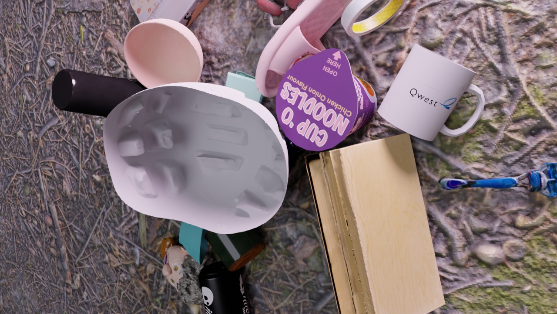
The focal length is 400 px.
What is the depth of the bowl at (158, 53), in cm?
76.4
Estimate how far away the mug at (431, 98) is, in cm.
51.9
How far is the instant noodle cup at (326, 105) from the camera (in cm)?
56.8
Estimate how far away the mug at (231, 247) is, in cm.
75.0
